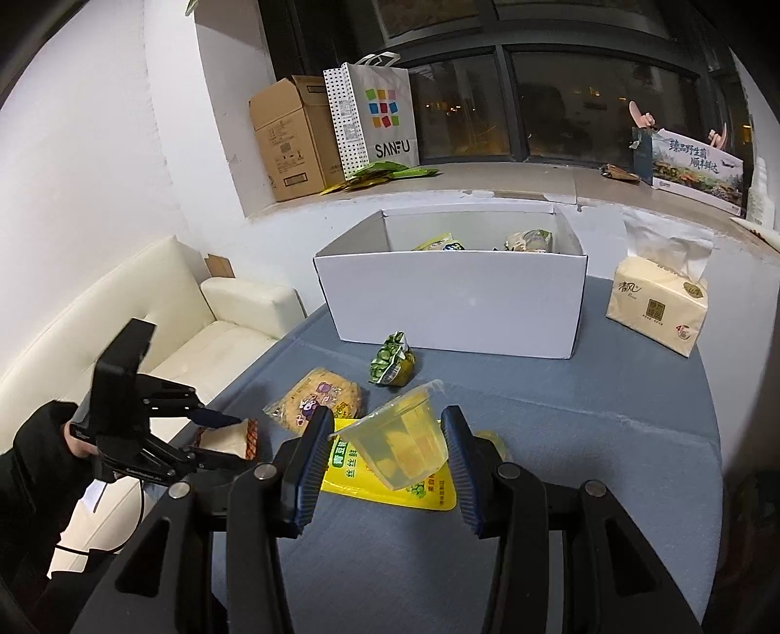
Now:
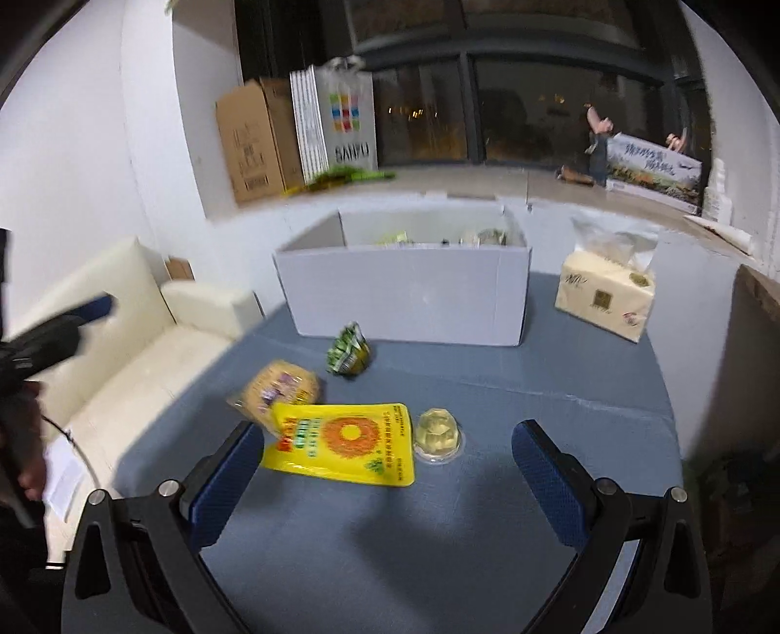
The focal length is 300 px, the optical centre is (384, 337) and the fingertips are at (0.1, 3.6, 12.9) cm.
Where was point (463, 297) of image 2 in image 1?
[514, 306]
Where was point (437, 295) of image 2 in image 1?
[486, 303]
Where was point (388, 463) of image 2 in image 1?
[430, 485]
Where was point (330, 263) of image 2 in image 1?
[374, 267]
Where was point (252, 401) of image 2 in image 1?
[290, 411]
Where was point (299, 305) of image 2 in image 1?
[341, 310]
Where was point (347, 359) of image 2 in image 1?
[391, 370]
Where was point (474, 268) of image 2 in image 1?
[526, 276]
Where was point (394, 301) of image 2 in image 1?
[441, 309]
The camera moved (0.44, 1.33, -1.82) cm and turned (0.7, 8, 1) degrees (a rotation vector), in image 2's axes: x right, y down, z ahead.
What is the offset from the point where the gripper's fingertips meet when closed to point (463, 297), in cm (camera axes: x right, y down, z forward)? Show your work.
In image 1: (514, 306)
Lens distortion: too large to triangulate
Depth ≈ 29.9 cm
Right of the camera ≈ 8.1 cm
Down from the camera ≈ -4.1 cm
From the fingertips = (right, down, depth) − fingertips = (8.1, -4.1, 29.9) − (0.1, 3.6, 12.9) = (8.0, -7.7, 17.0) cm
Between the fingers? no
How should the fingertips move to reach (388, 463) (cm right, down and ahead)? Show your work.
In image 1: (430, 485)
Lens distortion: too large to triangulate
Depth ≈ 22.2 cm
Right of the camera ≈ 0.4 cm
Down from the camera ≈ 9.9 cm
From the fingertips = (right, down, depth) − fingertips = (0.4, 9.9, 22.2) − (0.1, 3.6, 12.9) = (0.3, 6.3, 9.3) cm
Between the fingers? no
